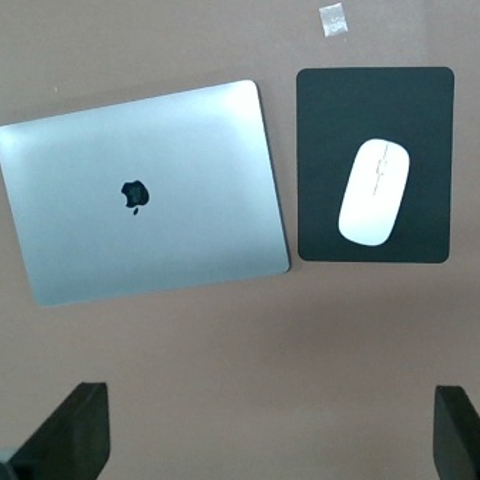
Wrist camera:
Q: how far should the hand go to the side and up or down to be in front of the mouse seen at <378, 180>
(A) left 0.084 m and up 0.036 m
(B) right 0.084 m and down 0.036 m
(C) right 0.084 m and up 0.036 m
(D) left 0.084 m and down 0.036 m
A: (C) right 0.084 m and up 0.036 m
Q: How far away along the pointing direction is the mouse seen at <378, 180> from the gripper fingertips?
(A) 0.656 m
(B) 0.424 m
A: (B) 0.424 m
